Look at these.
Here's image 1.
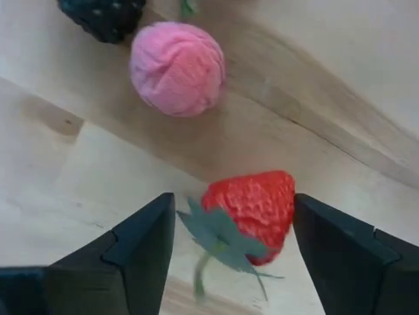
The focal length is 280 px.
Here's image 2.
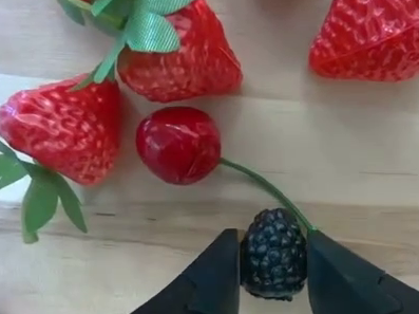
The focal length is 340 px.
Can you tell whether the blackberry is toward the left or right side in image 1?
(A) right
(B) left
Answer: (B)
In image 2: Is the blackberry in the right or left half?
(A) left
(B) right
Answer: (B)
